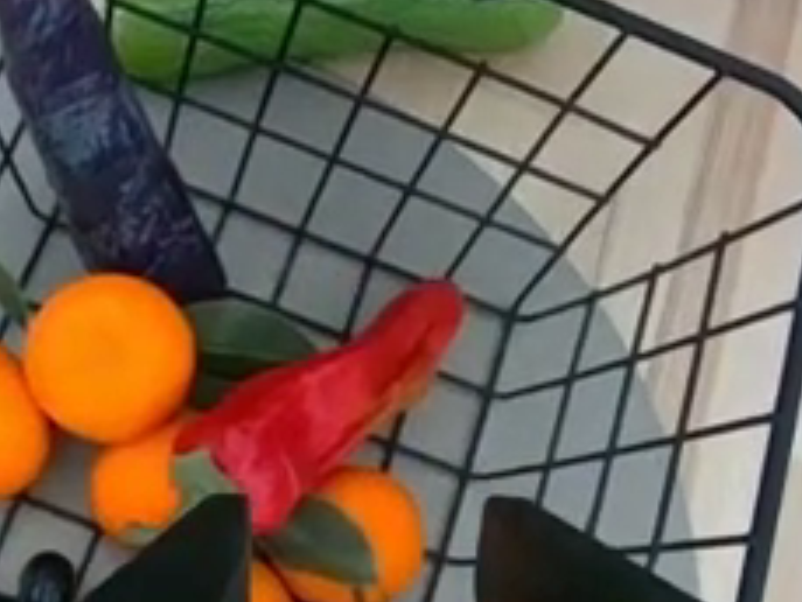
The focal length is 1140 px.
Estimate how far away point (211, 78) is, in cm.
40.4
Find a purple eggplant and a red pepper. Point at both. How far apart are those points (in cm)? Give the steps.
Purple eggplant: at (124, 197), depth ≈ 31.9 cm
Red pepper: at (302, 411), depth ≈ 30.3 cm
Gap across the image ≈ 7.7 cm
Depth gap = 31.9 - 30.3 = 1.6 cm
Total distance = √(gap across the image² + depth gap²) = √(7.7² + 1.6²) = 7.9 cm
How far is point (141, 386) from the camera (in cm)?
30.5
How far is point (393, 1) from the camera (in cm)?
38.9
